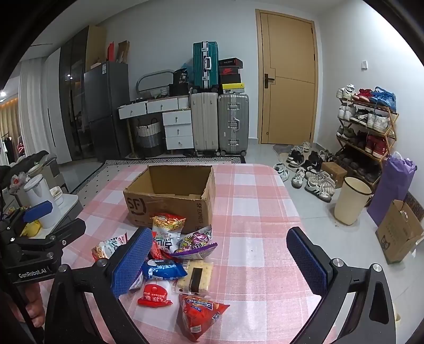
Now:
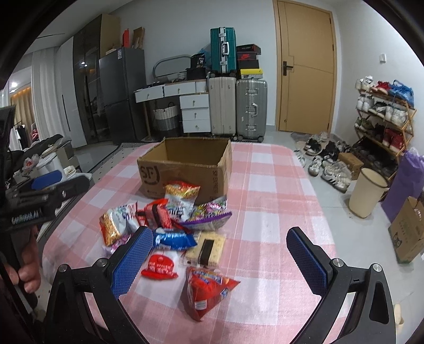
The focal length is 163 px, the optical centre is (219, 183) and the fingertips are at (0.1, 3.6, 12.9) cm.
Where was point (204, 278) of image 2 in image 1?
[196, 306]
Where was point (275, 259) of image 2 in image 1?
[261, 282]
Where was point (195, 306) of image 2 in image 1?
[191, 330]
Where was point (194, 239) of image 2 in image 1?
[184, 268]
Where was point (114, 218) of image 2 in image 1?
[106, 251]
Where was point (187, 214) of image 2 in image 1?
[175, 244]
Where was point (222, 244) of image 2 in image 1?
[210, 272]
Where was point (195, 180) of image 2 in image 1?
[181, 212]
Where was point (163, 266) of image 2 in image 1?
[157, 295]
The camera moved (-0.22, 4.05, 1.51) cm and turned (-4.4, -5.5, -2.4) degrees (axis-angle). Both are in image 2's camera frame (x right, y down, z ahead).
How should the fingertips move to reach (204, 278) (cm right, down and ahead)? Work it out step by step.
Match in image 1: (196, 306)
Lens distortion: too large to triangulate
Estimated depth ≈ 19.2 cm
Right of the camera ≈ -2.1 cm
Down from the camera ≈ 12.8 cm
From the fingertips = (right, down, depth) − fingertips = (-2.1, 12.8, 19.2) − (0.1, 3.6, 12.9) = (-2.2, 9.2, 6.3) cm
Between the fingers? no
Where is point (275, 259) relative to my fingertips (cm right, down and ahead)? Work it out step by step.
Match in image 1: (261, 282)
Lens distortion: too large to triangulate
Estimated depth ≈ 27.3 cm
Right of the camera ≈ 10.7 cm
Down from the camera ≈ 14.5 cm
From the fingertips = (right, down, depth) − fingertips = (10.7, 14.5, 27.3) − (0.1, 3.6, 12.9) = (10.6, 10.9, 14.4) cm
Between the fingers? no
